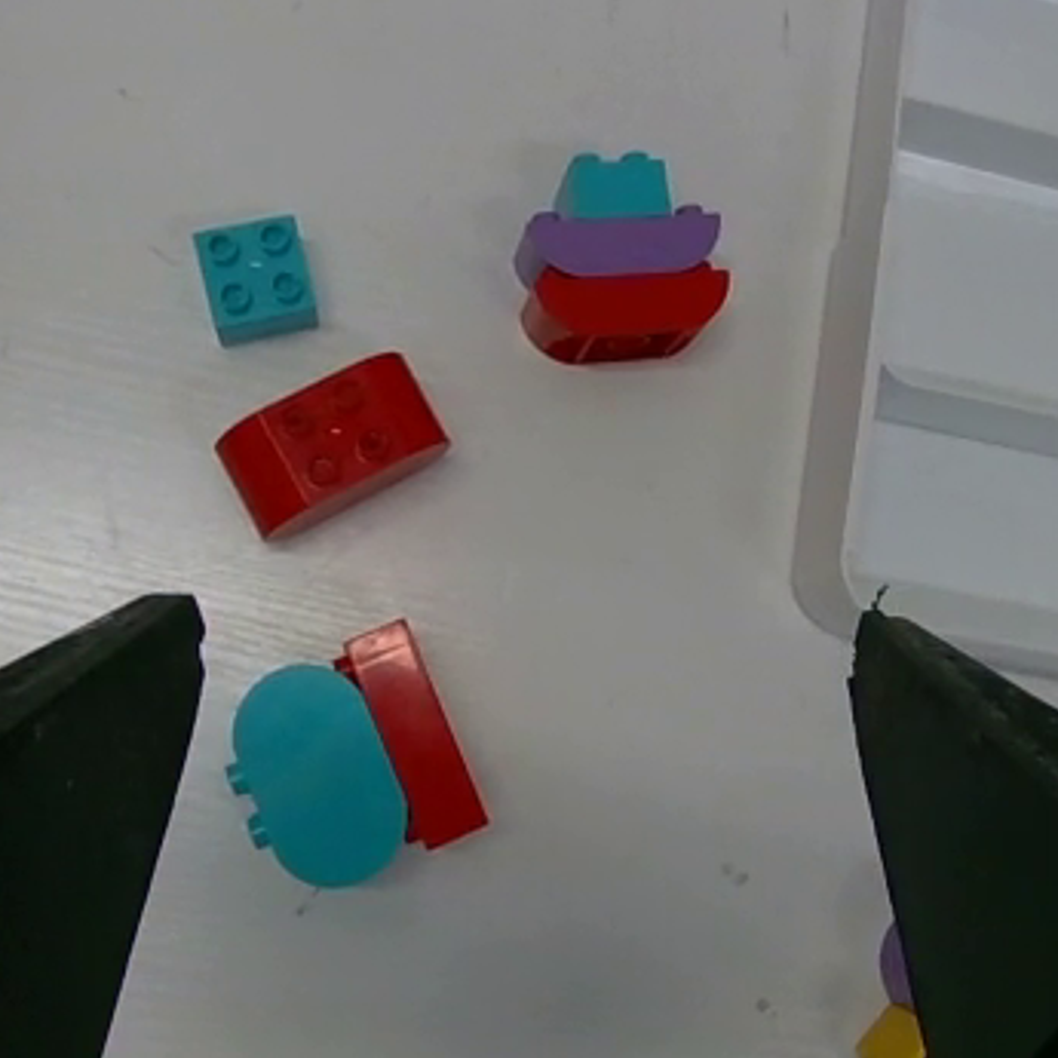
With a barrier placed midway between the teal square brick seen at column 249, row 265 and the purple brick seen at column 617, row 243, which side of it in the image, left or right, would the arm reach to grab the purple brick seen at column 617, row 243?
Answer:
Right
Of the teal square brick seen at column 249, row 265 and the purple brick seen at column 617, row 243, how many sit further left in the photo than the purple brick seen at column 617, row 243: none or one?
Answer:
One
